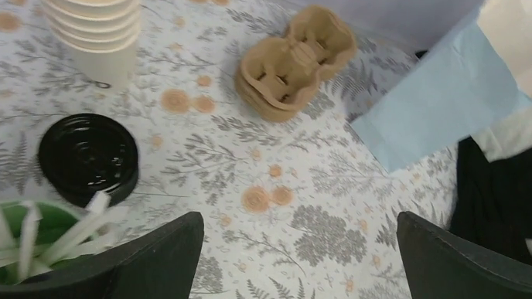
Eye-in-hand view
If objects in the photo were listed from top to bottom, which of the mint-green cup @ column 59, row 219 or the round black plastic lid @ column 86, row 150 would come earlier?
The round black plastic lid

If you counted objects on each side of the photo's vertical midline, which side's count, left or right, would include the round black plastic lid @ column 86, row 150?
Left

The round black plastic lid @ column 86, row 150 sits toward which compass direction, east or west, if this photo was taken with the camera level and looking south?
East

